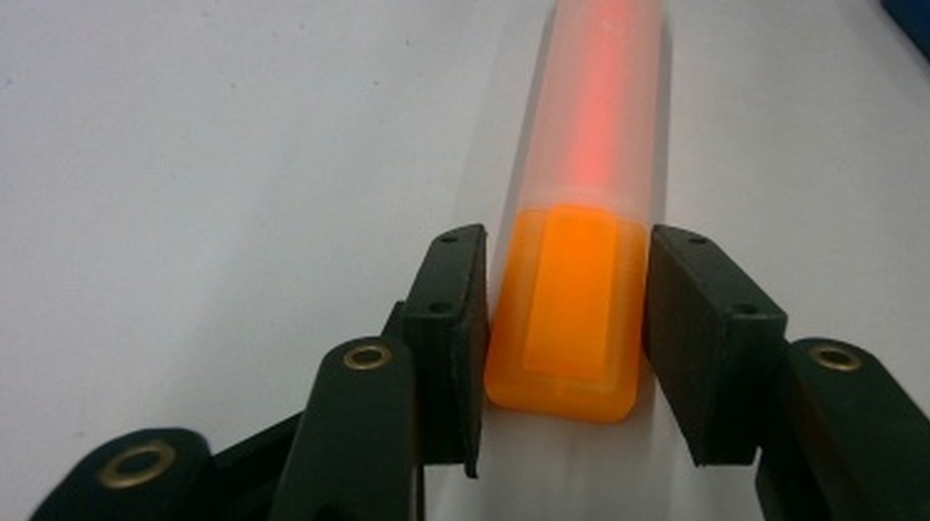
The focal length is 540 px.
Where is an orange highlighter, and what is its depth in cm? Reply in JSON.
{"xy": [567, 322], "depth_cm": 8.4}
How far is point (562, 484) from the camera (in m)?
0.09
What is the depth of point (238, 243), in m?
0.12
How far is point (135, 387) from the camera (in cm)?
10.4
